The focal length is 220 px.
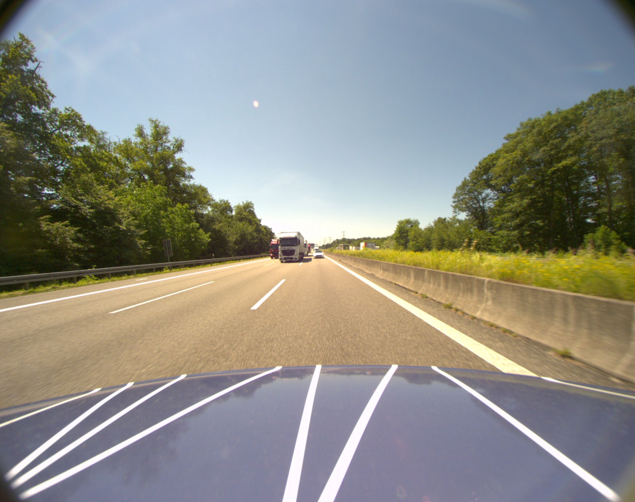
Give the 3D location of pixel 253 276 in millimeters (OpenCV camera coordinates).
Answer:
(-4165, 1672, 14730)

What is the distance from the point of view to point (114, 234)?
19.9 m

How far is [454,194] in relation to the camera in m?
73.0

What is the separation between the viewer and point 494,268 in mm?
6327

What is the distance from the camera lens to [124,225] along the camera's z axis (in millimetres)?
20457

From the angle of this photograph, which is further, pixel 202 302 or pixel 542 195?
pixel 542 195

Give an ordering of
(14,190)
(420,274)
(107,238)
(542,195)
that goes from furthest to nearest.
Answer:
(542,195) → (107,238) → (14,190) → (420,274)

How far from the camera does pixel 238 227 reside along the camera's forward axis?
191ft

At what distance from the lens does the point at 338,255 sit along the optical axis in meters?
32.9

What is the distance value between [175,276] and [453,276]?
17.4m

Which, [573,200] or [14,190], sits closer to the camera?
[14,190]

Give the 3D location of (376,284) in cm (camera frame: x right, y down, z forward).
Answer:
(264, 149, 1000)

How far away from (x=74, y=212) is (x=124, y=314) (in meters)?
23.0

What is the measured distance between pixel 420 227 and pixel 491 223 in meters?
35.5

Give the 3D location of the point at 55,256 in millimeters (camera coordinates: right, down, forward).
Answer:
(-18833, 378, 16295)

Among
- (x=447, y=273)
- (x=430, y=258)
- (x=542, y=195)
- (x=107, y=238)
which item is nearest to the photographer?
(x=447, y=273)

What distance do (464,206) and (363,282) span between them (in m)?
72.3

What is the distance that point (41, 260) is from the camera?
14873mm

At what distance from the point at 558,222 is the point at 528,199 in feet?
32.4

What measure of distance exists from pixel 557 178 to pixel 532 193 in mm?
4718

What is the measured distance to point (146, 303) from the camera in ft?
25.2

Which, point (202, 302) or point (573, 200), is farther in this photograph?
point (573, 200)

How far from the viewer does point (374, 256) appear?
15.0 meters
